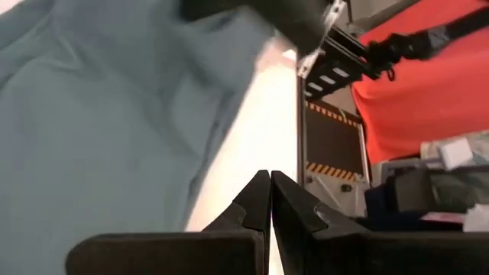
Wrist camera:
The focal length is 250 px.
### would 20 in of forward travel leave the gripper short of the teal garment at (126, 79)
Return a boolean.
false

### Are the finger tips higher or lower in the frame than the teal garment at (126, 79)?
lower

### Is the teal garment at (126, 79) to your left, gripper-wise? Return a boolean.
true

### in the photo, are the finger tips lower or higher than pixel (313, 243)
higher

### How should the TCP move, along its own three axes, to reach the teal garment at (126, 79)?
left by 6.2 in; up by 0.9 in; forward by 8.2 in

